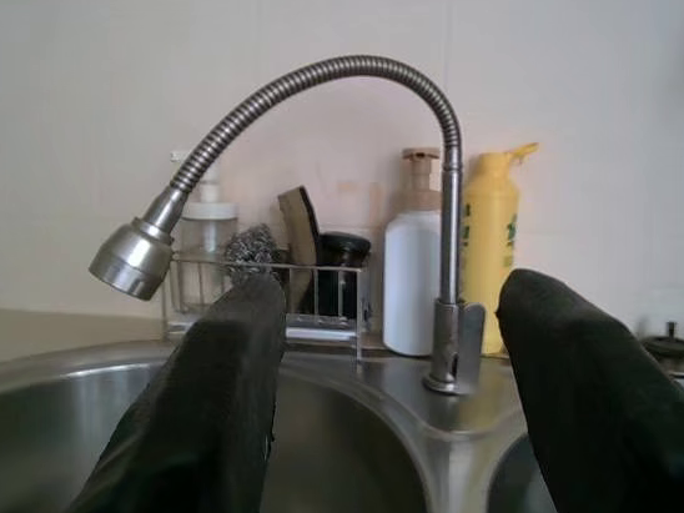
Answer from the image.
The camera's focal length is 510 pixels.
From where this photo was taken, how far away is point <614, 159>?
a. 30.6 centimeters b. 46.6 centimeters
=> b.
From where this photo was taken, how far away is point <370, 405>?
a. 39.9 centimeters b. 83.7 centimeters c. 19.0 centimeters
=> a.
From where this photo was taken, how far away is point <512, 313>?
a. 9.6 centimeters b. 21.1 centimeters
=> a.
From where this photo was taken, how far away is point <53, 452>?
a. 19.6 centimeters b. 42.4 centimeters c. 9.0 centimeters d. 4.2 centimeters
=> b.
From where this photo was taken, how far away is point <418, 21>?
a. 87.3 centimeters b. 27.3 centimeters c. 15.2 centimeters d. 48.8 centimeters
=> d.
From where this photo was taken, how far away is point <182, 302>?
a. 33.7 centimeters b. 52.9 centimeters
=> b.
